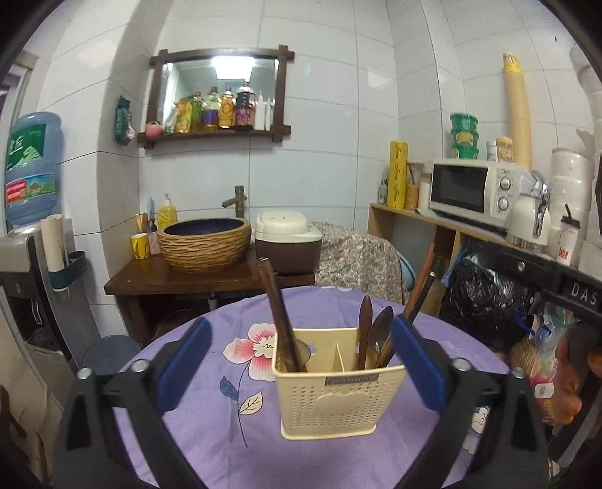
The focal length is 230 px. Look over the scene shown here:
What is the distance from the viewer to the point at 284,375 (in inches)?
7.29

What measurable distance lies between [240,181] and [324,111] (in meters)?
0.587

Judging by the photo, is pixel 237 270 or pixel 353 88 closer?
pixel 237 270

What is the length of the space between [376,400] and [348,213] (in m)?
1.163

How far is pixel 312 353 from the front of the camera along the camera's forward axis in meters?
0.257

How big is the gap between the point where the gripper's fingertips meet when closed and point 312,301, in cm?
45.3

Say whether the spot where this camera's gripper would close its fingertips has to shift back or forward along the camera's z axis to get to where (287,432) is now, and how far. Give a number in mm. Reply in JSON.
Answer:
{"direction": "forward", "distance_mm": 106}

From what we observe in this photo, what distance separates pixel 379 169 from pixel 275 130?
25.72 inches

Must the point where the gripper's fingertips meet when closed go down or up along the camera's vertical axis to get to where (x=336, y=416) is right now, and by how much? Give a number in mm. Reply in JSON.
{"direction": "down", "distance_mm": 157}

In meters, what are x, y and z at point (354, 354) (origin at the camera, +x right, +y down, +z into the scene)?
(0.065, 0.125, 0.258)

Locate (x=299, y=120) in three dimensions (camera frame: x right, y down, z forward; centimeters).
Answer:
(-1.1, -68.3, 105.5)

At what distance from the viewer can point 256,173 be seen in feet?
3.565

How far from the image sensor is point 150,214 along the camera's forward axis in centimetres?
95.2

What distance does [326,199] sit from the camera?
1.229 m

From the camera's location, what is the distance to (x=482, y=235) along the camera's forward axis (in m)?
0.611

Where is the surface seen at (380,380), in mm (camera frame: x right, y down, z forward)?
(78, 127, 194)

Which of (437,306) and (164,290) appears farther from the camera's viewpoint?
(437,306)

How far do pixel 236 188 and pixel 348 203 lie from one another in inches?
24.78

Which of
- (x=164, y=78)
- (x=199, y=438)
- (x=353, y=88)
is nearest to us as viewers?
(x=199, y=438)

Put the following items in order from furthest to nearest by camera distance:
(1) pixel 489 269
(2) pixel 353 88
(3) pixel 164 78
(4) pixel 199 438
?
(2) pixel 353 88
(3) pixel 164 78
(1) pixel 489 269
(4) pixel 199 438

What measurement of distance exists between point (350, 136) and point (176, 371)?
1.322 meters

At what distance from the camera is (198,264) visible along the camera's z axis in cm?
72.6

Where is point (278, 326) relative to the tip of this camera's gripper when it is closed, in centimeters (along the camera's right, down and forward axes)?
(-2.3, 4.3, 10.4)

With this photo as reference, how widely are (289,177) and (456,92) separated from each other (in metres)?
1.107

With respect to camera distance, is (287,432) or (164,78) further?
(164,78)

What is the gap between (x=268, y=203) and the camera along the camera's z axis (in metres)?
1.153

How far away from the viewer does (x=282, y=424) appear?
0.232 meters
